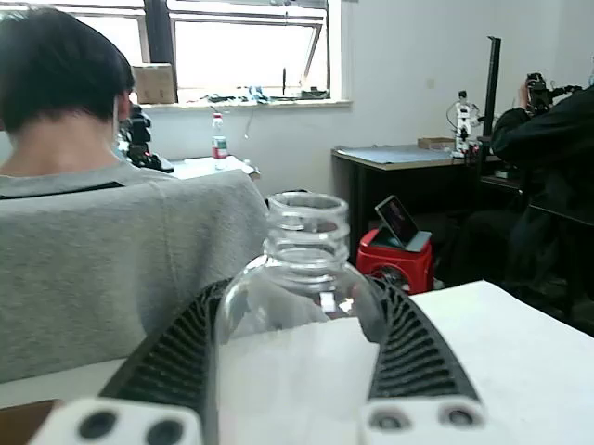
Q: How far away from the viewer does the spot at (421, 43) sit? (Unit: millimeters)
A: 2887 mm
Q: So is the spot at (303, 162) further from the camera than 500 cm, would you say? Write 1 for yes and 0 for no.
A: 0
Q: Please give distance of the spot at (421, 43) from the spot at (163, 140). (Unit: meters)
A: 1.847 m
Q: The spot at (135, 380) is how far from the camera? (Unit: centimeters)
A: 8.4 cm
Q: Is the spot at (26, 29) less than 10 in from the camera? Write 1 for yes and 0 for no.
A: 0
